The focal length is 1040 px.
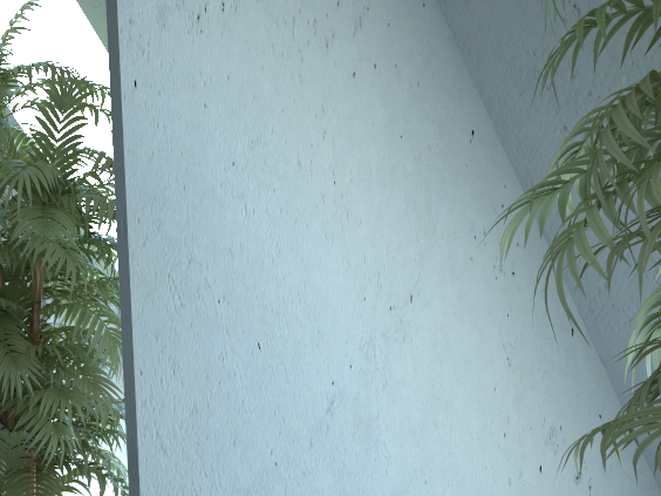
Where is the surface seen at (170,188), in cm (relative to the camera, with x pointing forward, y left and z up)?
(180, 28, 10)

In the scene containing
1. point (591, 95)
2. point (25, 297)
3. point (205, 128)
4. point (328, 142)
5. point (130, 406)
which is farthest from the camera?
point (591, 95)

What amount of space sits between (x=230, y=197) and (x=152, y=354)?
34 cm

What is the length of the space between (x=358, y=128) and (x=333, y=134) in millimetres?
77

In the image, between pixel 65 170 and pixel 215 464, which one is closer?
pixel 65 170

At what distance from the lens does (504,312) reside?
2515 mm

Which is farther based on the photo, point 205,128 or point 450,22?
point 450,22

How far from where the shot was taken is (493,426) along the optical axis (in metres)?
2.45

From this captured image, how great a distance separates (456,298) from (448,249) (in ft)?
0.37

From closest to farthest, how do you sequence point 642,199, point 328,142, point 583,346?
1. point 642,199
2. point 328,142
3. point 583,346

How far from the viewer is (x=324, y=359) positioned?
2.05m

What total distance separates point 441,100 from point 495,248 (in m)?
0.38

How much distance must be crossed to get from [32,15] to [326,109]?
67 centimetres

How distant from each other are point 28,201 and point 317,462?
78 cm

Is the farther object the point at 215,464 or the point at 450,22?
the point at 450,22

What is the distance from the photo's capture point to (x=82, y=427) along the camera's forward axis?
5.41 ft

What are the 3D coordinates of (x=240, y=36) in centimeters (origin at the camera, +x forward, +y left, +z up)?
(195, 17, 39)

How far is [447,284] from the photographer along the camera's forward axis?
236 centimetres

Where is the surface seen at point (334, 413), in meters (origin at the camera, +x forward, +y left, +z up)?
(2.06, -0.01, -0.33)

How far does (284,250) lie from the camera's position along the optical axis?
199 centimetres

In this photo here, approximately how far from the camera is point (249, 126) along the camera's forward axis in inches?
76.7

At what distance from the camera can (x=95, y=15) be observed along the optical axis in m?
1.73

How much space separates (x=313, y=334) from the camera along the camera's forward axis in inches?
80.1
